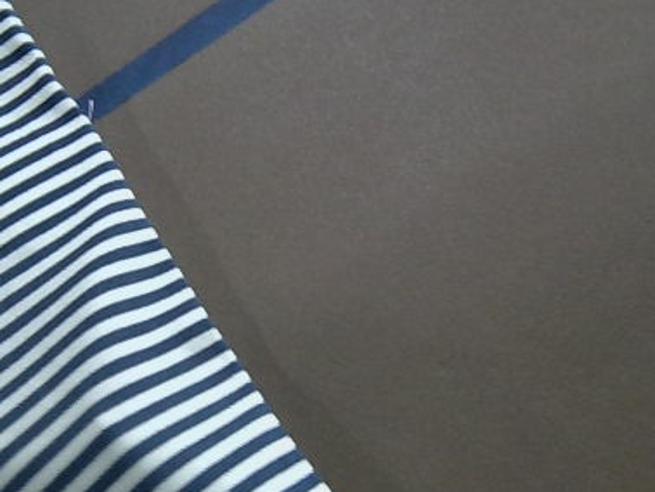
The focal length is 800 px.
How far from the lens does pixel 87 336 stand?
172 millimetres

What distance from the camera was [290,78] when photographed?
217 mm

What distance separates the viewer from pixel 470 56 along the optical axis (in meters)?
0.209

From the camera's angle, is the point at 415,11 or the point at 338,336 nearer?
the point at 338,336

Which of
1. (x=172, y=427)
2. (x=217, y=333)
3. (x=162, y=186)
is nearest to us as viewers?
(x=172, y=427)

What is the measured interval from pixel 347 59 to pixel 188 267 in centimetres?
7.0

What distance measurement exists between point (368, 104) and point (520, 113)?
39mm

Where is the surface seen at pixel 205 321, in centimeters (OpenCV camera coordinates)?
(-2.8, 1.7, 18.4)

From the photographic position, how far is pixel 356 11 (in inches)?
8.63

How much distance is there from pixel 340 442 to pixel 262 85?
0.319 feet

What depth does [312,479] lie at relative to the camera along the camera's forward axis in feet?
0.532

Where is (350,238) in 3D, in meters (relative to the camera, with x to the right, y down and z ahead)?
(0.006, -0.002, 0.200)

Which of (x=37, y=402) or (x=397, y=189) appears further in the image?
(x=397, y=189)

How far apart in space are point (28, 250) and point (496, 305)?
11.0cm

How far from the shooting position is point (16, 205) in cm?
19.2

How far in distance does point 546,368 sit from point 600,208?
4.0 centimetres

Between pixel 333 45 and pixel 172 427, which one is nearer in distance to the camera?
pixel 172 427

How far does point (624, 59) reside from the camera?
20.0 cm

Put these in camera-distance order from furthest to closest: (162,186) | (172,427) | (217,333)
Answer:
(162,186)
(217,333)
(172,427)

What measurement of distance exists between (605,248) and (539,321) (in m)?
0.023

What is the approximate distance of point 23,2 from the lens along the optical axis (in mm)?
245

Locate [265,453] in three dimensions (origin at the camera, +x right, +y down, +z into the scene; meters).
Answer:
(-0.013, 0.042, 0.163)

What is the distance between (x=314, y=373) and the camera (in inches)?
7.53
